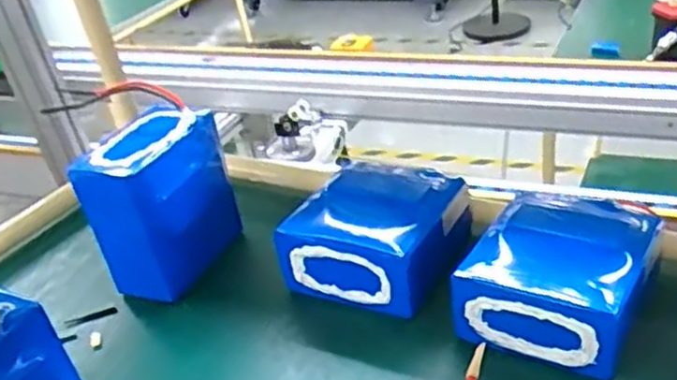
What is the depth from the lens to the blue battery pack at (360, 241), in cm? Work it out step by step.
Edges: (273, 236), (470, 236)
True size across the view ≈ 19.8 cm
Size in the image = 470 − 273 = 197 px
Focal length ≈ 720 px
Depth = focal length × true size ÷ size in the image = 720 × 19.8 ÷ 197 = 72.4 cm
